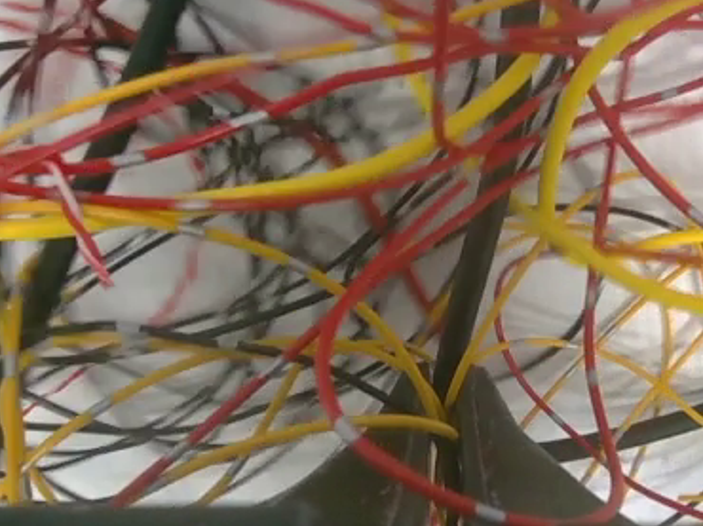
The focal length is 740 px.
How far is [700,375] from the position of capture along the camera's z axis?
17.5 cm

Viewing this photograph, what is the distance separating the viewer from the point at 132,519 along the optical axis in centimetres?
3.6

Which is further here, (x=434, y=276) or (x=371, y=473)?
(x=434, y=276)

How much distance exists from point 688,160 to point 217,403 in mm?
129

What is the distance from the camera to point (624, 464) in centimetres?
18.2

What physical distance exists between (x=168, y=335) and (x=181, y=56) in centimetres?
6.7

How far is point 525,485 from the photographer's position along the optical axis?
0.084m

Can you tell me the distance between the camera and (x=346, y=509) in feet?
0.258

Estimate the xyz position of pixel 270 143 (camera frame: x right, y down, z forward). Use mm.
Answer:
(-17, -27, 175)

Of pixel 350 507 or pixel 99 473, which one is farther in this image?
pixel 99 473

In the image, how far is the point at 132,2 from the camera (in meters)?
0.175

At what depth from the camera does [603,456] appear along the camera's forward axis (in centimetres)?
18.1

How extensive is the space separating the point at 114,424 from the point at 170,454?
0.016m

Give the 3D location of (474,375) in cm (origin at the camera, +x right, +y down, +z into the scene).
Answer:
(2.3, 2.1, 13.6)

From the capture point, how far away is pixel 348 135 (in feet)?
0.563

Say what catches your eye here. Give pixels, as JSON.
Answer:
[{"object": "red wire", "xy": [439, 490]}]

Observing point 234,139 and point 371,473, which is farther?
point 234,139

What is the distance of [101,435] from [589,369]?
0.127 meters
